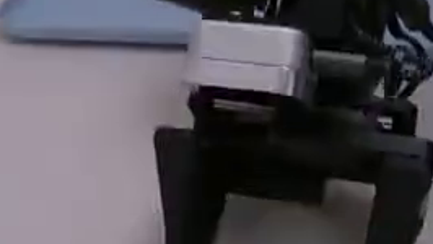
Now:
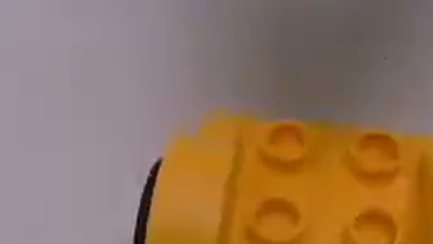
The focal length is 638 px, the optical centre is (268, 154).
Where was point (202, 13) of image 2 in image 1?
out of view
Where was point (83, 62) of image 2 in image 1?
out of view
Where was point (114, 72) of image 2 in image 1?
out of view
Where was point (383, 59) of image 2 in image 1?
out of view
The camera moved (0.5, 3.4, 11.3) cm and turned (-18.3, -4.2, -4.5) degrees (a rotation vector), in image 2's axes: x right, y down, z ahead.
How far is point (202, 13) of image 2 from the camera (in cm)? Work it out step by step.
In image 1: out of view, so can't triangulate
Depth by eye: about 16.9 cm
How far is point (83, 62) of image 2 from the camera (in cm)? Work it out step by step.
In image 1: out of view, so can't triangulate
Depth by eye: about 15.8 cm
